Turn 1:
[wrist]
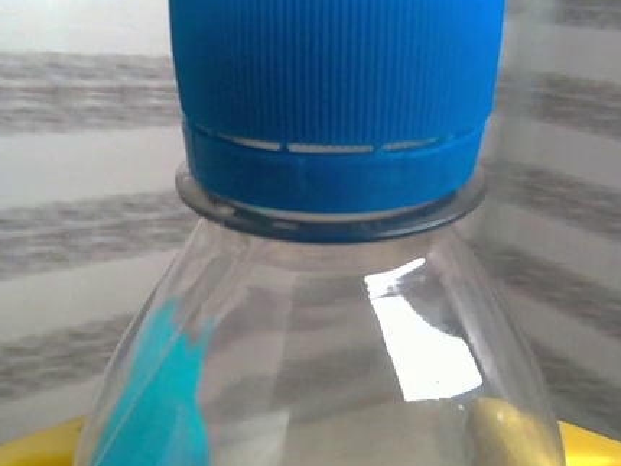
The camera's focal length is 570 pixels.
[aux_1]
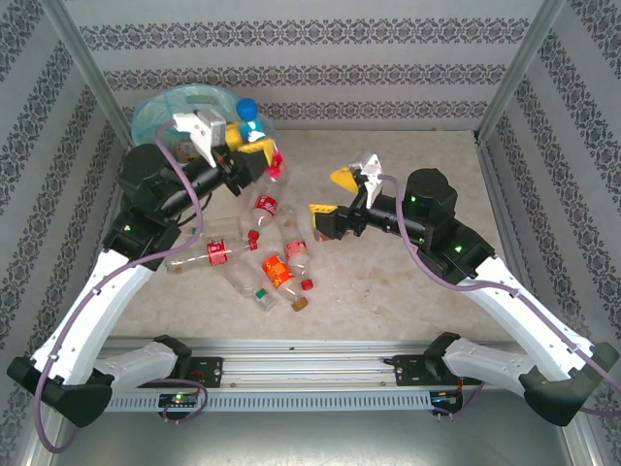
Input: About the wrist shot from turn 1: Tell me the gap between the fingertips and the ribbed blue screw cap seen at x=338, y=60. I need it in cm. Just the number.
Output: 6.0
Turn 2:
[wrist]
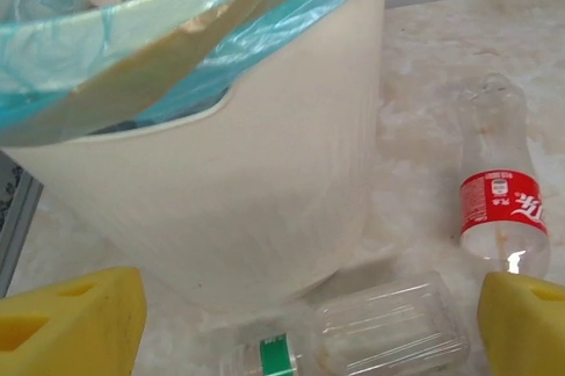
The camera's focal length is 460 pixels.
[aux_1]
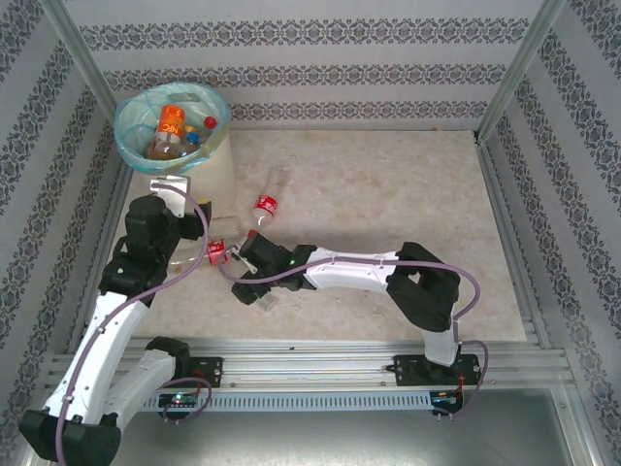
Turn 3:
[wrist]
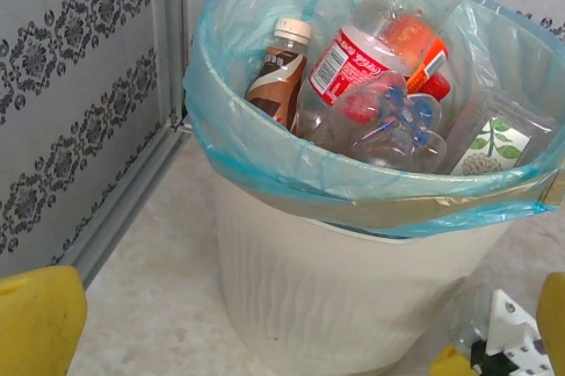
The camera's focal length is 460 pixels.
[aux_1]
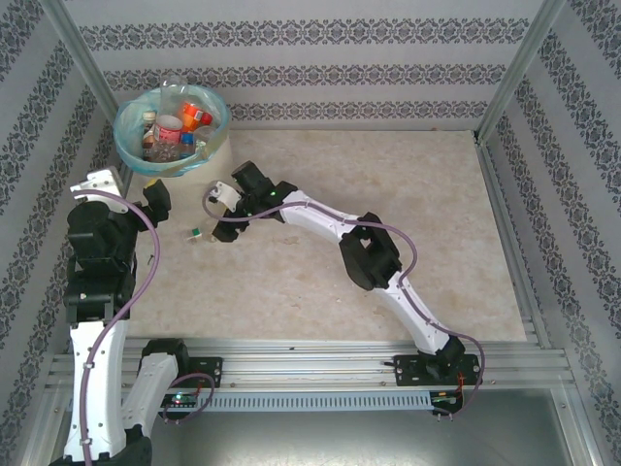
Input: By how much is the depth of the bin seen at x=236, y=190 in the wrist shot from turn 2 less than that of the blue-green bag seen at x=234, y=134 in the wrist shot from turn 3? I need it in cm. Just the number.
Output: 3.8
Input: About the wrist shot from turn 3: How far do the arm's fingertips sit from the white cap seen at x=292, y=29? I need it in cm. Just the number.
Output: 32.2
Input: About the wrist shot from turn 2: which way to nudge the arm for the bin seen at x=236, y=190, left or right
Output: left
